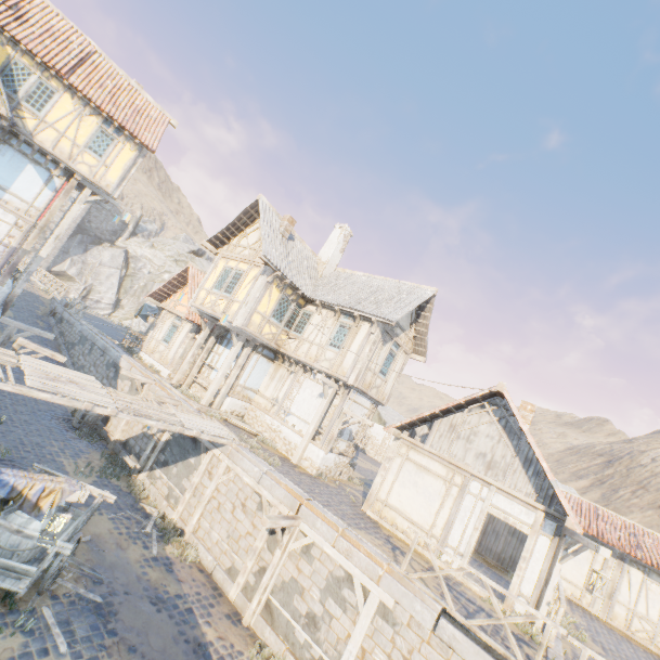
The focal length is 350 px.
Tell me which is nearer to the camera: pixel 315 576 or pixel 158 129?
pixel 315 576

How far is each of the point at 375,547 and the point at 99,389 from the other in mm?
8966

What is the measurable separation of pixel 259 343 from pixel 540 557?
511 inches

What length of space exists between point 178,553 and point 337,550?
5.19m

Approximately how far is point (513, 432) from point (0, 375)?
45.3 ft

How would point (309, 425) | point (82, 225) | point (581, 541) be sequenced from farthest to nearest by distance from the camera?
point (82, 225) → point (309, 425) → point (581, 541)

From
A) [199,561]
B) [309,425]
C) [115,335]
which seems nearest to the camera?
[199,561]

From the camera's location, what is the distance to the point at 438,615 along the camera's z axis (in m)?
7.52

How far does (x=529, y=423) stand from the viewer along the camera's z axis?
12.8 meters

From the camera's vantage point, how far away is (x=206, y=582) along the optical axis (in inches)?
398

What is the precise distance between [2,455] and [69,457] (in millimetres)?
2186

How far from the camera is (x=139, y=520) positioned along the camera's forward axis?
1142 centimetres

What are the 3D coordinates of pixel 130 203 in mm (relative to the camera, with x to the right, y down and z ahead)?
(-45107, -28671, 79810)

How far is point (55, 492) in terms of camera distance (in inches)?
228

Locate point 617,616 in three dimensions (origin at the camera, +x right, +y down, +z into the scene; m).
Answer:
(12.34, 12.29, 14.49)

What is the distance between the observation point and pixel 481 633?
708cm

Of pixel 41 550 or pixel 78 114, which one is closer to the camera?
pixel 41 550

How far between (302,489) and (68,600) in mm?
6232

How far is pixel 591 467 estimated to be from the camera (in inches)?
2392

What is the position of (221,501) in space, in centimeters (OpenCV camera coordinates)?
(-362, 573, 1158)

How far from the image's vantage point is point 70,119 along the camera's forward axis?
15.8 meters

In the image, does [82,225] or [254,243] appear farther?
[82,225]

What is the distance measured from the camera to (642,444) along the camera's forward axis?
214 feet
